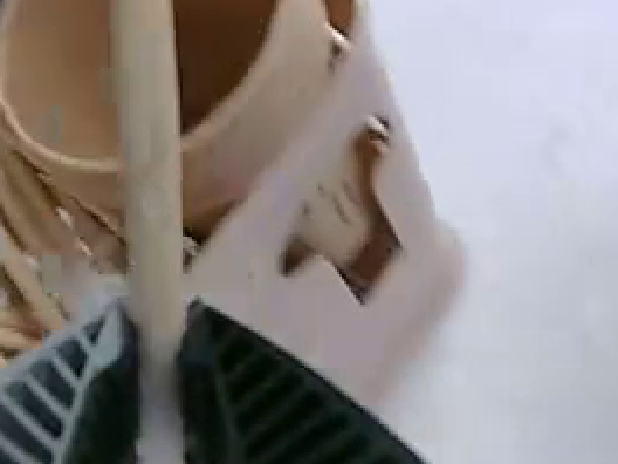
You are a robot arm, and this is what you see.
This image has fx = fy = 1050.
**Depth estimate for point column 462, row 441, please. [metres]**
0.352 m

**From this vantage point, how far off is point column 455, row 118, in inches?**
15.2 in

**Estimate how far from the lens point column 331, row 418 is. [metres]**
0.111 m

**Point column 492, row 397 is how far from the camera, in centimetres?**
35.3 cm

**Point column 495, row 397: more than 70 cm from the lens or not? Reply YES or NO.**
NO

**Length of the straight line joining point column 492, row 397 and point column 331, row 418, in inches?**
9.9 in

